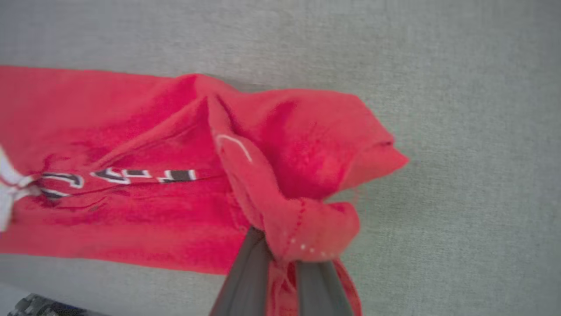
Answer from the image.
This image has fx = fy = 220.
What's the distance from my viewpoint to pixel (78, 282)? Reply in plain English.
18.7 centimetres or so.
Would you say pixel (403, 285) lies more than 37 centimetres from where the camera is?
Nope
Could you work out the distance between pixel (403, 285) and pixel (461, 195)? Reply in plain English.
roughly 7.5 centimetres
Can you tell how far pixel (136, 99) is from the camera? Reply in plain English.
Close to 15.1 centimetres.
